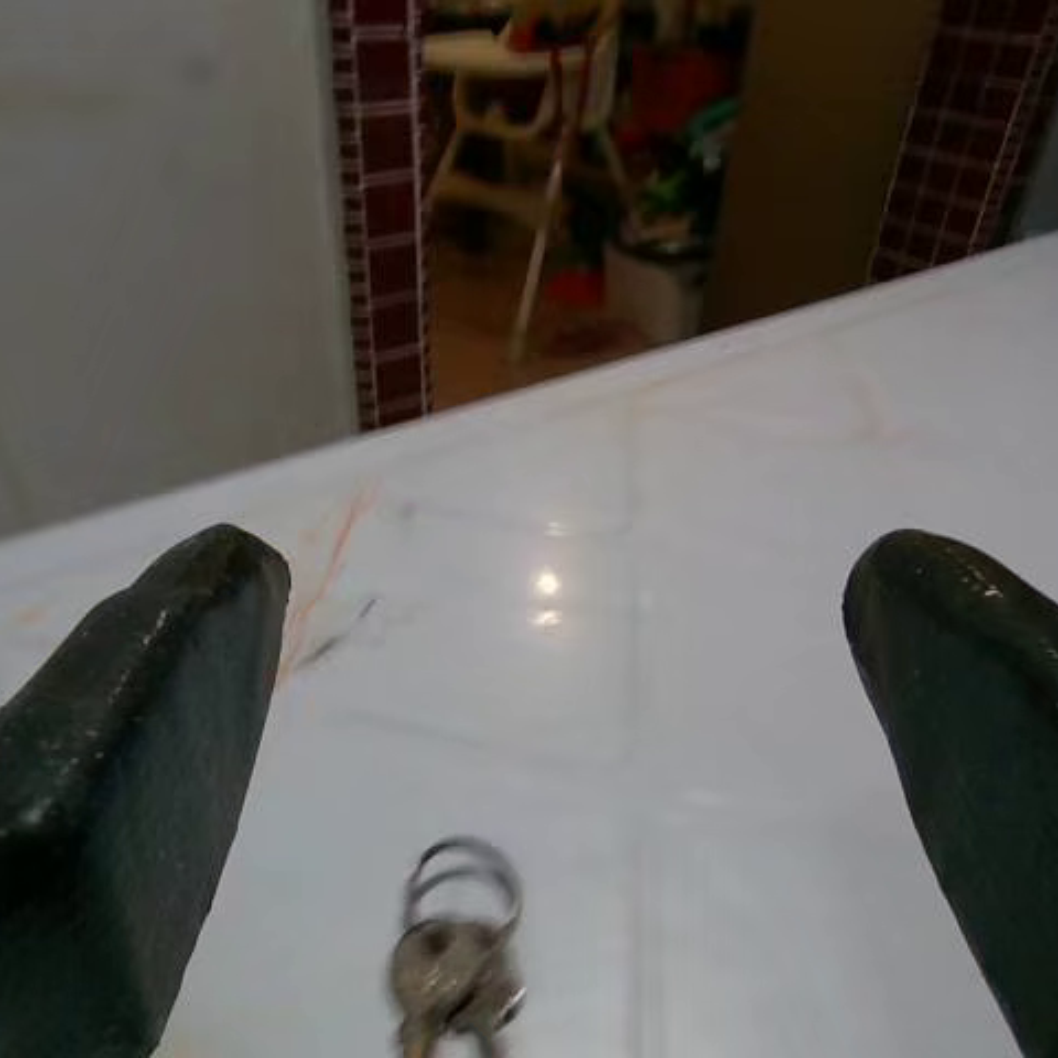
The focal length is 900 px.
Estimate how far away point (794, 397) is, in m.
0.440
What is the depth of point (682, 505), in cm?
36.2
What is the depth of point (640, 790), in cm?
24.5
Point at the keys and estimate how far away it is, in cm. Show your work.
Pixel: (446, 970)
Endpoints: (395, 946), (510, 946)
Apparent span = 510 - 395 = 115 px
Physical span ~ 2.7 cm
Depth = focal length * physical span / apparent span = 900 * 2.7 / 115 = 21.1 cm
